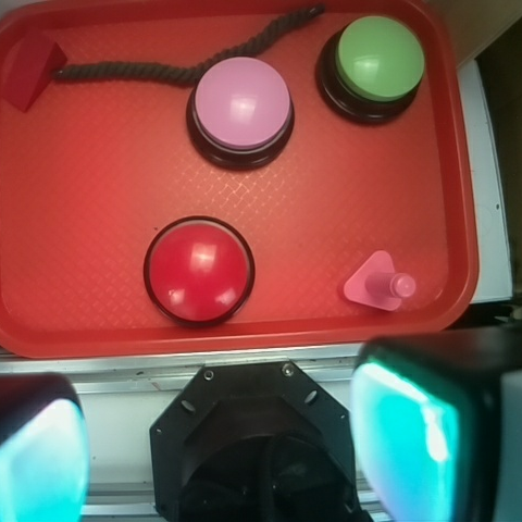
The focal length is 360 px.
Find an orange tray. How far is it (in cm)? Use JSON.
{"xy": [86, 208], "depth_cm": 29.1}
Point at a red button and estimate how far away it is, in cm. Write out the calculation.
Pixel: (199, 270)
Edges: (160, 232), (237, 309)
Size in the image = √((237 − 160)² + (309 − 232)²) = 109 px
Actual size ≈ 8.0 cm
Distance = focal length × actual size / size in the image = 360 × 8.0 / 109 = 26.4 cm
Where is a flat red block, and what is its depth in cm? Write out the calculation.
Pixel: (29, 73)
Edges: (5, 99), (51, 41)
Size in the image = √((51 − 5)² + (99 − 41)²) = 74 px
Actual size ≈ 6.2 cm
Distance = focal length × actual size / size in the image = 360 × 6.2 / 74 = 30.2 cm
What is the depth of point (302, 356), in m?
0.28
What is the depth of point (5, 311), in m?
0.28
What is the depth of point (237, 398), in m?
0.27
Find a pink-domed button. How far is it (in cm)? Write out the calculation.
Pixel: (240, 108)
Edges: (191, 103), (290, 103)
Size in the image = 290 − 191 = 99 px
Actual size ≈ 7.3 cm
Distance = focal length × actual size / size in the image = 360 × 7.3 / 99 = 26.5 cm
